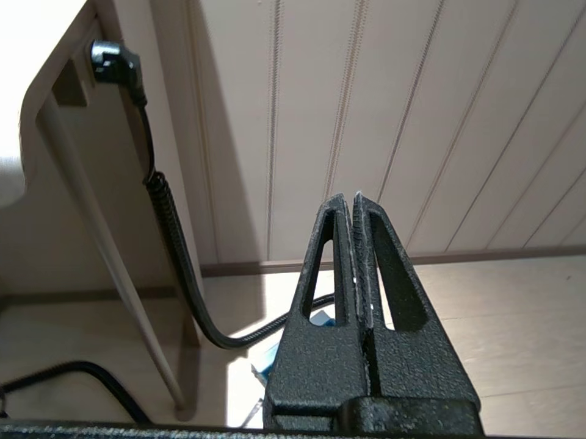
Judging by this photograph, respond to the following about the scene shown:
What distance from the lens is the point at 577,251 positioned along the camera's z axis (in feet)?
3.589

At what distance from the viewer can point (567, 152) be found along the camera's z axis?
79.3cm

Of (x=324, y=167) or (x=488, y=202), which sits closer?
(x=324, y=167)

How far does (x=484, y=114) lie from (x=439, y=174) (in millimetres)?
154

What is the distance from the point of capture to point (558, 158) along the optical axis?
2.647ft

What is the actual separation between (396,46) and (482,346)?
28.79 inches

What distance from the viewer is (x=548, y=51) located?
2.040 ft

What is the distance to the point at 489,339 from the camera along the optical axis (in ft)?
3.075

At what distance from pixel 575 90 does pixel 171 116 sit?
0.721 metres

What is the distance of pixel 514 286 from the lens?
102.1 cm

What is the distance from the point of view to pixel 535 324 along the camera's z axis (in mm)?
954

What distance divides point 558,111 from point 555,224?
393 millimetres

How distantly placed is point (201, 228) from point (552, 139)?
2.528 ft

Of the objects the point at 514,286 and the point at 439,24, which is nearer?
the point at 439,24

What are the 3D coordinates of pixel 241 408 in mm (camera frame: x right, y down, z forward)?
(-107, 395, 823)

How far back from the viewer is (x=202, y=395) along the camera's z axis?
2.751 feet

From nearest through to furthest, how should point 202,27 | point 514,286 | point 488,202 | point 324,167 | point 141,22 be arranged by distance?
point 141,22 → point 202,27 → point 324,167 → point 488,202 → point 514,286

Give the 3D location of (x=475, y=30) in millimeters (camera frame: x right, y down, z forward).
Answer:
(284, -294, 589)

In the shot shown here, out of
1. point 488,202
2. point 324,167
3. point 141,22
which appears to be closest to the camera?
point 141,22

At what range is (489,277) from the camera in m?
1.036

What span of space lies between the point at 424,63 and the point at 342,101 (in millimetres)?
146

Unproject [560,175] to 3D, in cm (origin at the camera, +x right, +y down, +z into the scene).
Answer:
(60.4, -9.9, 84.7)

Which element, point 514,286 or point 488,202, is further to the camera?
point 514,286
